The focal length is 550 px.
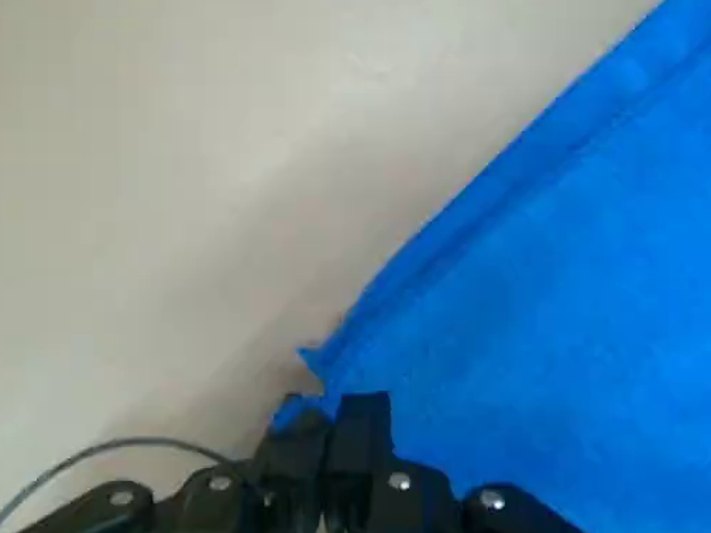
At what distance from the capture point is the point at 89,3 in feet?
0.690

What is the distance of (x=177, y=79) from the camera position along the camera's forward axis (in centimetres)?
21.3

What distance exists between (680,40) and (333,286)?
6.34 inches

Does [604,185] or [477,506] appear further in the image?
[604,185]

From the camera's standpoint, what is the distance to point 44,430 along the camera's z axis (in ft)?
0.799

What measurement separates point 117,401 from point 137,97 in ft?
0.421

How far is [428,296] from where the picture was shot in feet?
0.690

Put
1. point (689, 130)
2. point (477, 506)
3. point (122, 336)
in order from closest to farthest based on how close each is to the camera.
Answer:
point (477, 506) < point (689, 130) < point (122, 336)

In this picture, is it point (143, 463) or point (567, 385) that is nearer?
point (567, 385)

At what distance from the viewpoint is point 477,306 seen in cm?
21.0

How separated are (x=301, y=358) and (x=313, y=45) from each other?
126 mm

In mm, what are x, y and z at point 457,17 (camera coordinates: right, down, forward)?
(39, -95, 203)

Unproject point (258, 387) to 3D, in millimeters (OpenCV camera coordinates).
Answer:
(-41, 51, 233)

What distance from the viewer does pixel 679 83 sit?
0.646ft

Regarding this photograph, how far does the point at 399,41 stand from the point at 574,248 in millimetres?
104

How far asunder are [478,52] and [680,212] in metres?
0.098

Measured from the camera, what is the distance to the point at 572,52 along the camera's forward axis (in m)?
0.202

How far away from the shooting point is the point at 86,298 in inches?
9.12

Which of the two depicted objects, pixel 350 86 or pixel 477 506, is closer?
pixel 477 506

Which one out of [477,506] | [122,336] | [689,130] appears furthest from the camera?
[122,336]

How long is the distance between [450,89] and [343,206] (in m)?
0.062

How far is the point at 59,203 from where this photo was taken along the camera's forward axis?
0.739 feet

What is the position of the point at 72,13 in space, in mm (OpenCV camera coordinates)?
(-111, -99, 211)
